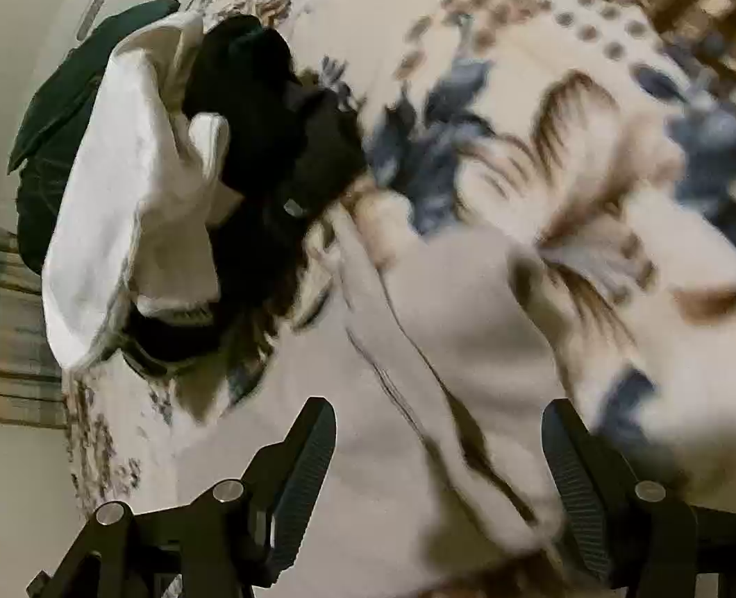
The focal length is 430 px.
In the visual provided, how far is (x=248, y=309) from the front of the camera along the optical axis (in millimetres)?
348

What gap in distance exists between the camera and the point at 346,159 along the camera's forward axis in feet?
0.90

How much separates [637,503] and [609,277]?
12.8cm

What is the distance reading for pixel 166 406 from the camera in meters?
0.46

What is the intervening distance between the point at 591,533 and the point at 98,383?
0.87m

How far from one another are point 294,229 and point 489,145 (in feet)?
0.49

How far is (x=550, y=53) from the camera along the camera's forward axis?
191 mm

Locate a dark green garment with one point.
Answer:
(58, 130)

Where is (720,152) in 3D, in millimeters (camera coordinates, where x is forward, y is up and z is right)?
(129, 66, 151)

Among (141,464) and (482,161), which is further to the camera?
(141,464)

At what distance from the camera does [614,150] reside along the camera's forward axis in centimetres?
16.6

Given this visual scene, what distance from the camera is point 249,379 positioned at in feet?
1.11

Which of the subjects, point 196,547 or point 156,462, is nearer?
point 196,547

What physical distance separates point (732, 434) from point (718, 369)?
29mm

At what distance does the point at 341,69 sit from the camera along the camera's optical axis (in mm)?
329

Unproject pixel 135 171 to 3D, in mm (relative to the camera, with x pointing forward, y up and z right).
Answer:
(217, 73, -141)

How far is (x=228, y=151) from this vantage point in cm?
25.8

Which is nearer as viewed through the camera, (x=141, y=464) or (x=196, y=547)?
(x=196, y=547)
